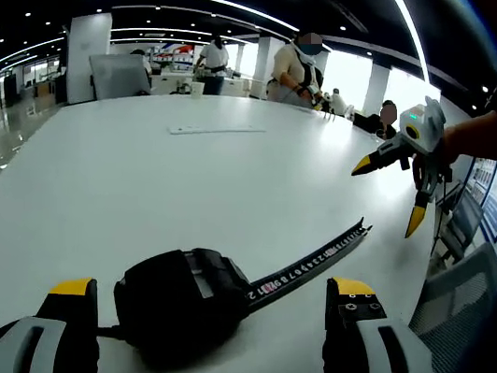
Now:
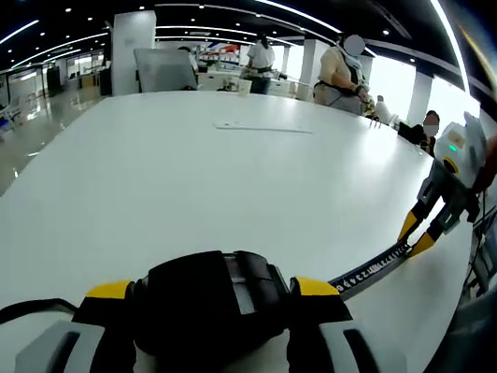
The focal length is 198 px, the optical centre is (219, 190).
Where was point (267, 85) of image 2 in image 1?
[221, 84]
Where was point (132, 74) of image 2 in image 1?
[86, 79]
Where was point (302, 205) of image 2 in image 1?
[257, 201]
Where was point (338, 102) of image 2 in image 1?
[291, 97]
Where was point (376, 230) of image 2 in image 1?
[331, 218]
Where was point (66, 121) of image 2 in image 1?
[24, 132]
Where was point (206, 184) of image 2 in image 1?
[166, 189]
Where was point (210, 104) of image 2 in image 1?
[165, 108]
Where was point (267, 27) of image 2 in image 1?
[222, 26]
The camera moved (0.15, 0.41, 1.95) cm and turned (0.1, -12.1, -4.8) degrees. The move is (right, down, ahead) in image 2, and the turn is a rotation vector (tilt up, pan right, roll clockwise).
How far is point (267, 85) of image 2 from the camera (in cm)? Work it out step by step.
In image 1: (221, 84)
Lens distortion: too large to triangulate
Estimated depth ≈ 239.3 cm
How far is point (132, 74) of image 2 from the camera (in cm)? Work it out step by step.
In image 1: (86, 79)
Lens distortion: too large to triangulate
Estimated depth ≈ 329.3 cm
